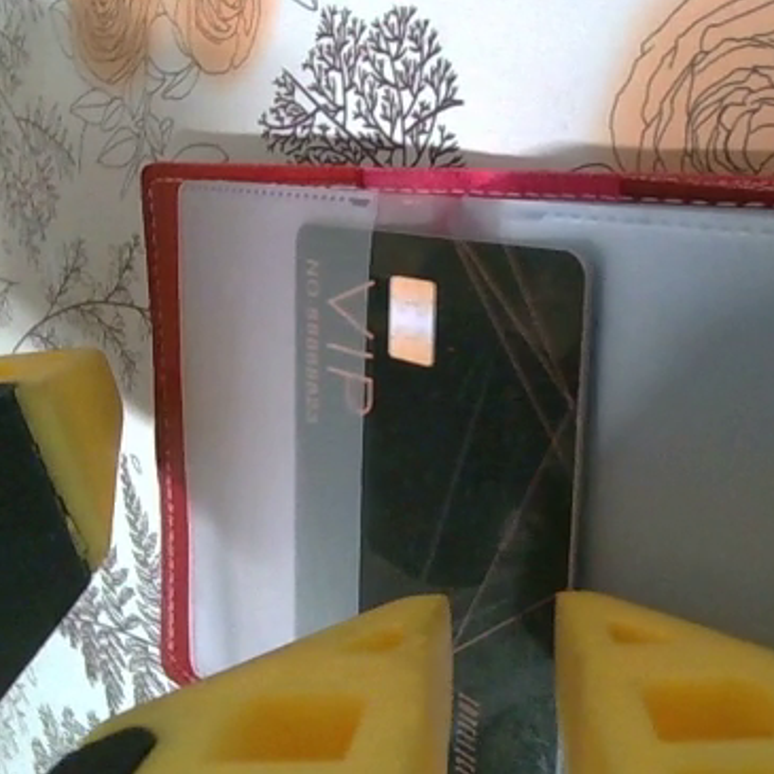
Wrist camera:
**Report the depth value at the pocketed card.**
About 0.110 m.

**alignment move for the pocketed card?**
Left: 0.008 m, then up: 0.021 m.

